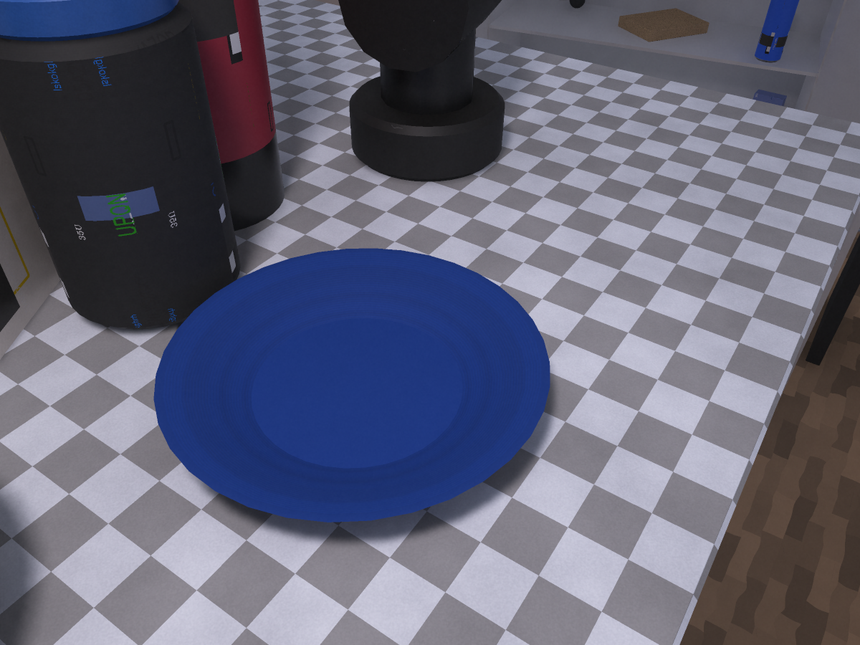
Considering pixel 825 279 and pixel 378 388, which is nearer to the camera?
pixel 378 388

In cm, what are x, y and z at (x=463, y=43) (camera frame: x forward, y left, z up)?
(39.9, -1.9, 15.7)

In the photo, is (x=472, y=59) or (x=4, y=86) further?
(x=472, y=59)

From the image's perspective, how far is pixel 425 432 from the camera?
27.0 cm

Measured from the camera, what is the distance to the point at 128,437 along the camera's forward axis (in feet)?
0.894

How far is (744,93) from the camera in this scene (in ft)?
5.969

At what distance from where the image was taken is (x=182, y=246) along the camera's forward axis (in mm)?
299

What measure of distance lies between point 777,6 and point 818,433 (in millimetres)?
895

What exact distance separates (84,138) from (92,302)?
80 millimetres

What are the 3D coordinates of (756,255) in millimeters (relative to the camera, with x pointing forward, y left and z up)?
(371, -170, 35)

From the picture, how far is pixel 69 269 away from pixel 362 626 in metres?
0.193

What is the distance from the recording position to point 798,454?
4.847ft

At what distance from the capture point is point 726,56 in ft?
5.120

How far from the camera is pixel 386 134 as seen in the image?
0.410m

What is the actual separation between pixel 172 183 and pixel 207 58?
0.261 ft

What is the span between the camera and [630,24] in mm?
1668

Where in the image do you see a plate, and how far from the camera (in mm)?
(352, 385), 290 mm

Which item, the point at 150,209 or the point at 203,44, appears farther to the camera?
the point at 203,44
